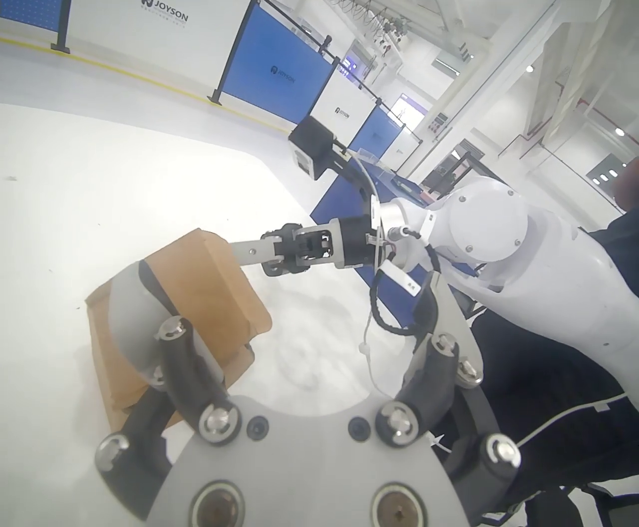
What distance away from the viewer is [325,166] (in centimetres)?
25.0

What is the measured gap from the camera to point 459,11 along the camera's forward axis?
4.24 m

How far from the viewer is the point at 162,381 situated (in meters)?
0.08

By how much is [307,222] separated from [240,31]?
3.13 m

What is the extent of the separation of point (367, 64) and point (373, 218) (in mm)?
6796

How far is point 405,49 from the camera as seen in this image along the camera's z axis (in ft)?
17.51

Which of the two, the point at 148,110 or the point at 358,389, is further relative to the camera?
the point at 148,110

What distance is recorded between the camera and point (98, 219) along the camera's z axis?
26.7 centimetres

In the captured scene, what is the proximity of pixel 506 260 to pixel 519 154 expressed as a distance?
824.5 centimetres

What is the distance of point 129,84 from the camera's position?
203.8 centimetres

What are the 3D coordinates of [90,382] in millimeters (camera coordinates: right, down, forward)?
(-170, 91, 172)

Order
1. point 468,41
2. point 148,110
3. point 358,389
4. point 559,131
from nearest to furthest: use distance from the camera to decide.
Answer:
point 358,389 → point 148,110 → point 468,41 → point 559,131

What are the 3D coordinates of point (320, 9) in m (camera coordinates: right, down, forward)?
(0.202, -4.985, 4.372)

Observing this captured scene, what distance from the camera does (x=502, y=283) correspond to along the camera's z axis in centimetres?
22.5

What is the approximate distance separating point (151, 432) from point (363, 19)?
7.16m

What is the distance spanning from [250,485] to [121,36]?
335.3 centimetres

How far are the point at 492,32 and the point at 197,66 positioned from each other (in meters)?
6.14

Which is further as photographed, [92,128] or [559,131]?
[559,131]

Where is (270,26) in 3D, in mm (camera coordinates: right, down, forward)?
(-450, -2655, 2525)

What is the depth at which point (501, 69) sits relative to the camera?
429.2 cm

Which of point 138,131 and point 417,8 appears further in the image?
point 417,8

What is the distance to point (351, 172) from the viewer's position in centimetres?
24.5

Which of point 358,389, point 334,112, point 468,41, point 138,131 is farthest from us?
point 468,41
